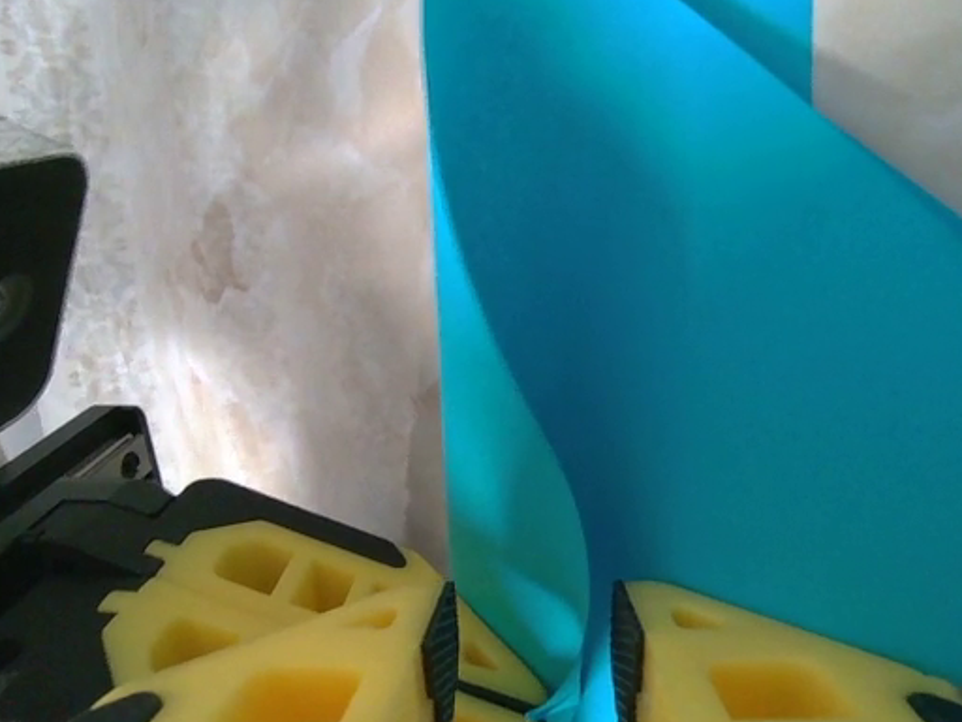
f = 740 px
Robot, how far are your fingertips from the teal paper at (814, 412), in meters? 0.044
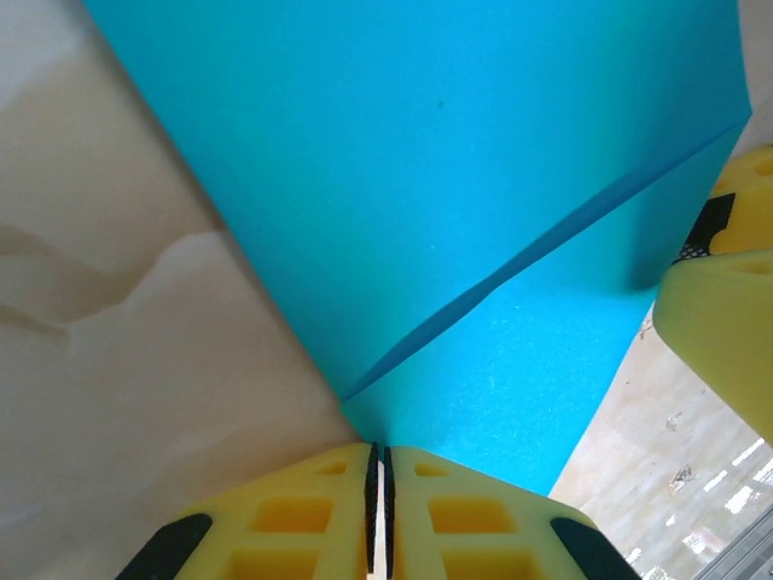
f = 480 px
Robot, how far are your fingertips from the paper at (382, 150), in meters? 0.060
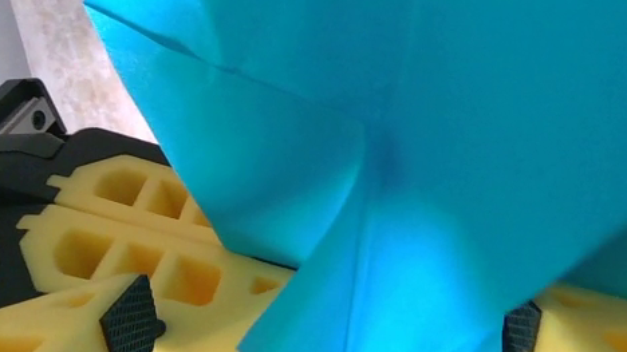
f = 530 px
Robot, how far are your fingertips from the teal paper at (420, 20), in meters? 0.052
